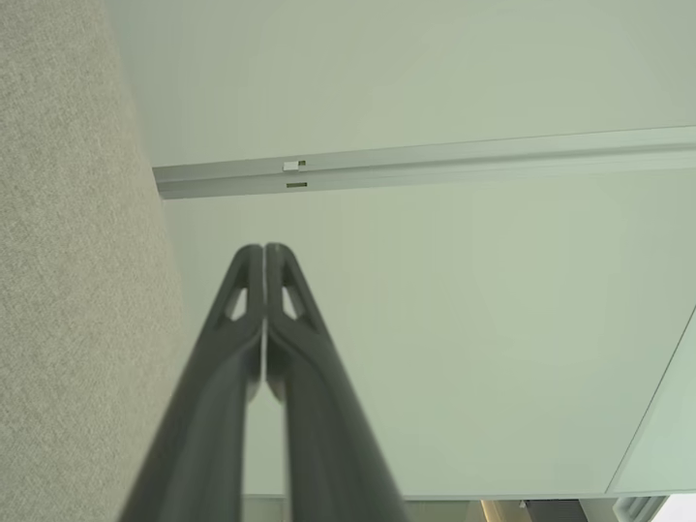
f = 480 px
Distance between point (472, 24) and point (342, 74) please
Give it in inches.
Answer: 7.2 in
I'd like the distance from the camera to point (1, 388). Give it in inches.
Answer: 7.3 in
am i right that point (482, 251) is further from camera than point (342, 74)
(yes/no)
Answer: yes
In terms of distance to the camera, which is greater: point (638, 92) or point (137, 0)?
Answer: point (638, 92)
camera to point (329, 70) distance pls
Give it in inches.
Answer: 26.8 in
I want to know how far point (472, 24) is from the camera. Give it in inches.
Answer: 26.2 in
